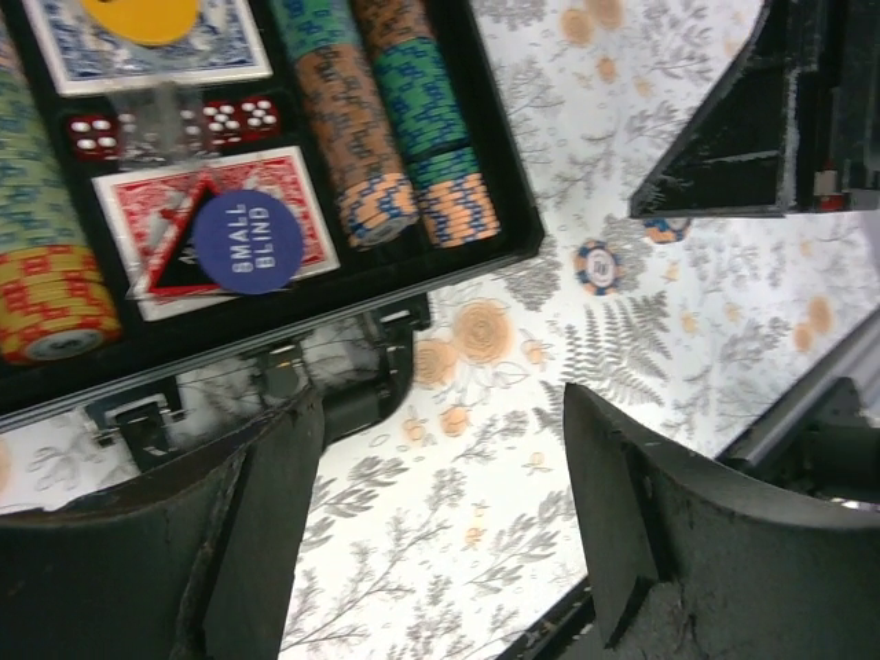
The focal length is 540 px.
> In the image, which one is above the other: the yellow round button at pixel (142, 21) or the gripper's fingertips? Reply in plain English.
The yellow round button at pixel (142, 21) appears above the gripper's fingertips in the image.
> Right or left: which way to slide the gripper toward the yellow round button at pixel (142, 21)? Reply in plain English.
Relative to the end effector, the yellow round button at pixel (142, 21) falls on the left.
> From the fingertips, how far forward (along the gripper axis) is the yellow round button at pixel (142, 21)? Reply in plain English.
The along-axis distance from the fingertips to the yellow round button at pixel (142, 21) works out to 16.9 cm.
